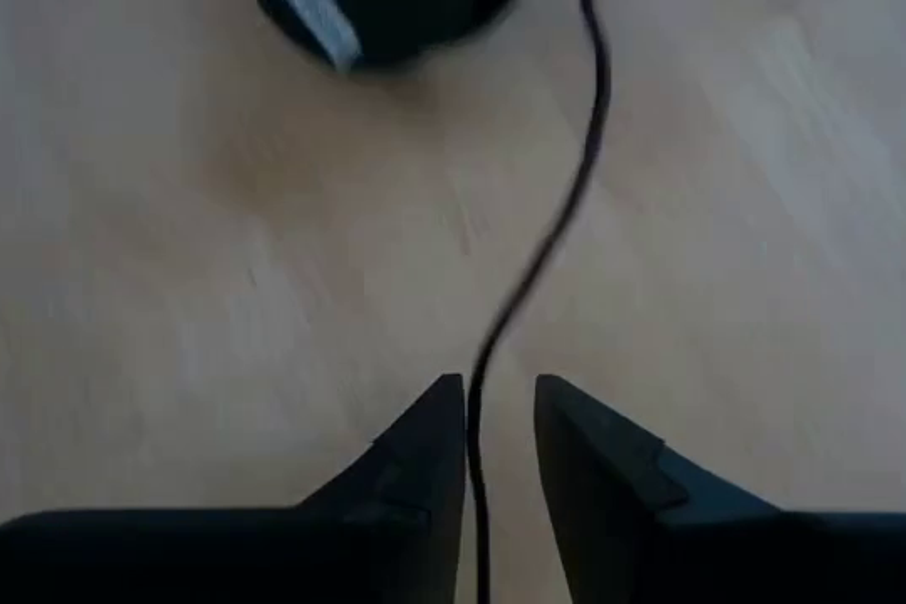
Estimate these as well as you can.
the small round black spool separation from fingertips: 3.8 inches
